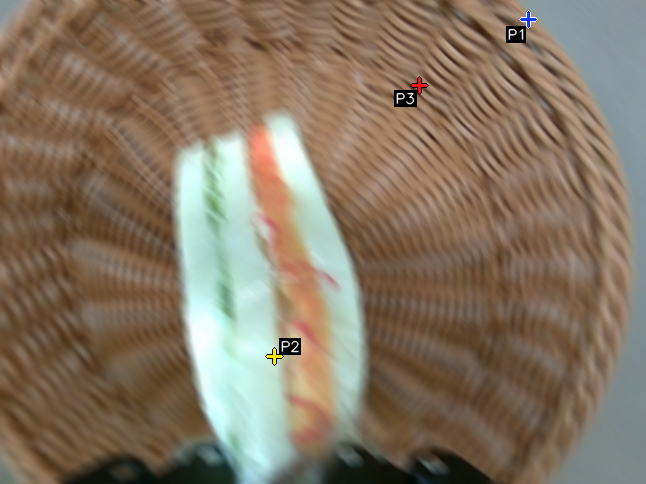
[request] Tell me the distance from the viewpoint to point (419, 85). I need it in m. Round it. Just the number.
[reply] 0.23
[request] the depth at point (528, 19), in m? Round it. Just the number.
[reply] 0.18
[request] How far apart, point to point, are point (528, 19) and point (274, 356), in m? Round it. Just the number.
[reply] 0.15
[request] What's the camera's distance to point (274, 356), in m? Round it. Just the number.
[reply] 0.13
